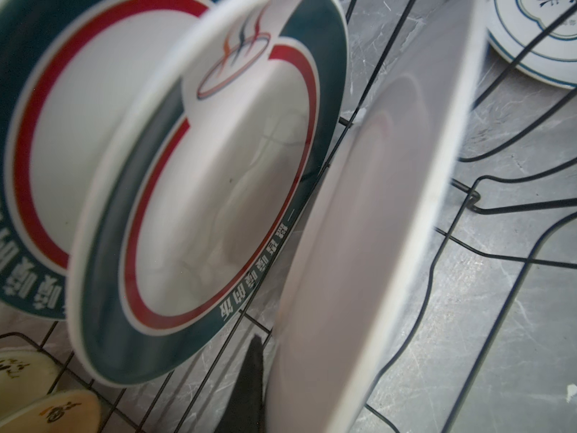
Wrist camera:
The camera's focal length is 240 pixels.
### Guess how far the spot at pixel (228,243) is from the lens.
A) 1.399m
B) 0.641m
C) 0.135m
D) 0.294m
C

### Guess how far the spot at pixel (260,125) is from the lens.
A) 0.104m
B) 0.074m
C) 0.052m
A

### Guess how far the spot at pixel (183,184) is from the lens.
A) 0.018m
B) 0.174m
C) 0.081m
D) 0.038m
C

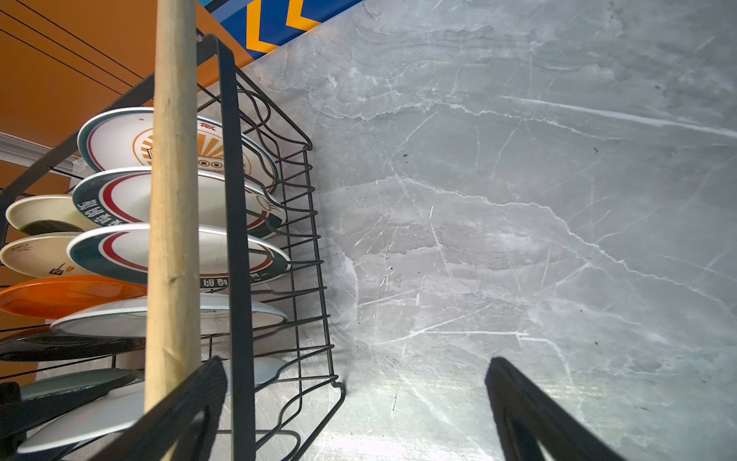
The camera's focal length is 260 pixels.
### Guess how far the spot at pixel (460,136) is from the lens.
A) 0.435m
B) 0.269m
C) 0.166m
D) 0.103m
B

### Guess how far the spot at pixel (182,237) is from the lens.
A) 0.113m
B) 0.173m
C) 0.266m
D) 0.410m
A

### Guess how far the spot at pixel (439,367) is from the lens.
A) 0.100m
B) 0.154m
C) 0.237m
C

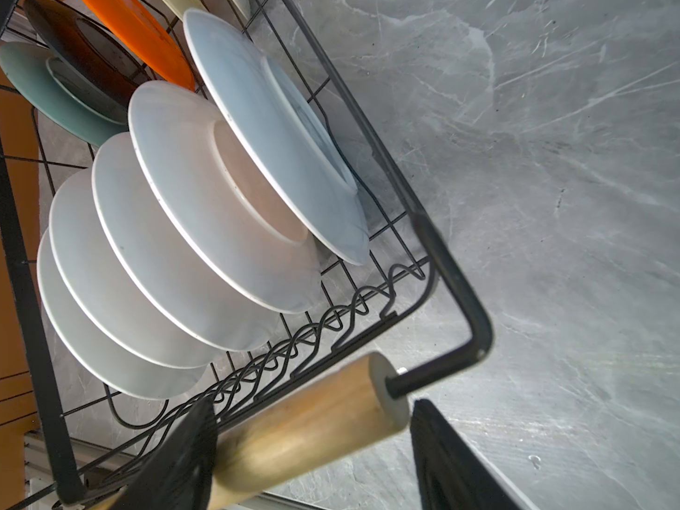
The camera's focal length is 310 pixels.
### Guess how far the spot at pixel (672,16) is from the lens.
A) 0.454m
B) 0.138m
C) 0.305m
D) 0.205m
D

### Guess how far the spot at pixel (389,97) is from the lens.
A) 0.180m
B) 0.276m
B

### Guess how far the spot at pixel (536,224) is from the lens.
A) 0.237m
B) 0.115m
A

